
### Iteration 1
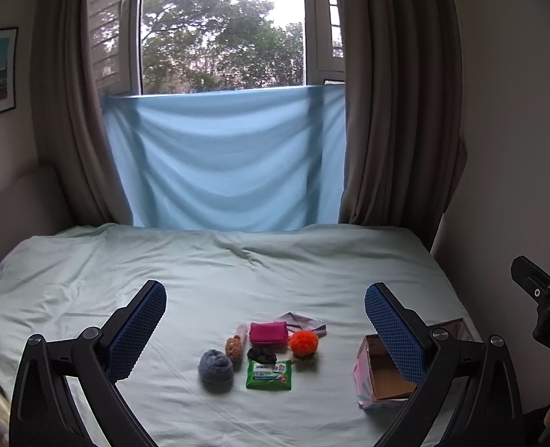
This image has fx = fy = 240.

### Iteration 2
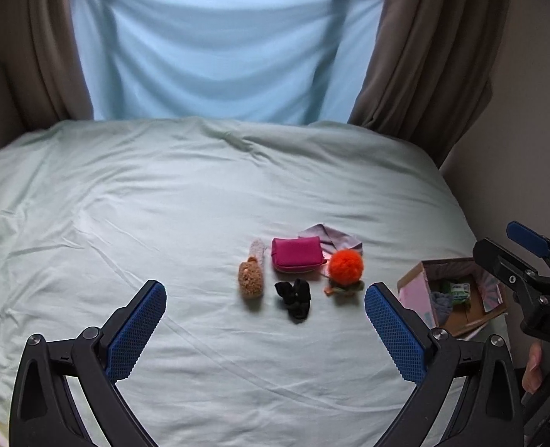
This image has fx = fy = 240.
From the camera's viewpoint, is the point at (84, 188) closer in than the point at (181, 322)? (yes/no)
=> No
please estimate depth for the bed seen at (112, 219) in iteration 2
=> Approximately 0.428 m
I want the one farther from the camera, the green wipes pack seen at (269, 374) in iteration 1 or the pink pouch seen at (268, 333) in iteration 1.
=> The pink pouch
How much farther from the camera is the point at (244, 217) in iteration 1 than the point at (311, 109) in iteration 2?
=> 0.246 m
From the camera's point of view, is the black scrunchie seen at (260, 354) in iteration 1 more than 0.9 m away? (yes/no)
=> No
